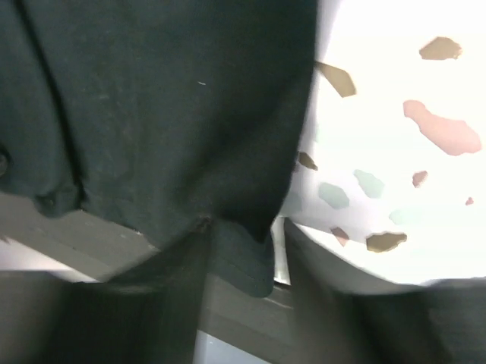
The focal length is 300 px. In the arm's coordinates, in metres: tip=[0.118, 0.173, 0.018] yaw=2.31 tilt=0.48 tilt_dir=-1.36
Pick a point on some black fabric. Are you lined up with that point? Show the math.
Black fabric: at (153, 113)
Spot straight below the gripper: (251, 214)
Gap right in the image: about -0.055 m
Gap up in the image: about 0.045 m
Image right, in the arm's axes = (cos(yaw), sin(yaw)) = (cos(2.31), sin(2.31)) = (-0.674, 0.739)
Image up, in the arm's axes = (-sin(yaw), cos(yaw)) = (-0.739, -0.674)
Move = gap right * image right + gap up * image up = -0.055 * (-0.674, 0.739) + 0.045 * (-0.739, -0.674) = (0.004, -0.071) m
Target = tip + move = (0.118, 0.173) + (0.004, -0.071) = (0.122, 0.102) m
Length of the move = sqrt(0.004^2 + (-0.071)^2) = 0.071 m
Lined up (within 0.02 m)? 0.071 >= 0.02, so no
